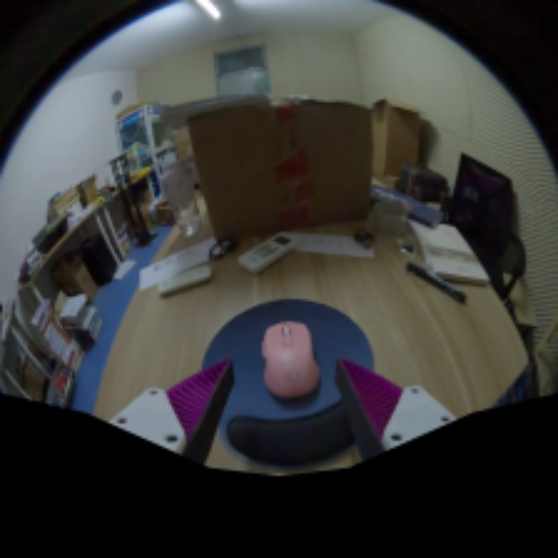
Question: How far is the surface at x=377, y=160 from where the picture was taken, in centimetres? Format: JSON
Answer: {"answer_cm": 190.0}

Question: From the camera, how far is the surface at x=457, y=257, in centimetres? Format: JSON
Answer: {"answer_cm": 37.0}

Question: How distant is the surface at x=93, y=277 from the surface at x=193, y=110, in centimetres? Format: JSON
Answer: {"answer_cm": 221.4}

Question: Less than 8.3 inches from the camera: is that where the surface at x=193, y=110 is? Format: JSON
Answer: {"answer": false}

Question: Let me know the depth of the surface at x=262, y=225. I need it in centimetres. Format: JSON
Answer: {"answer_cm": 51.3}

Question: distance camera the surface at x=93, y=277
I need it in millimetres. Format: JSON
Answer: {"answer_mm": 1631}

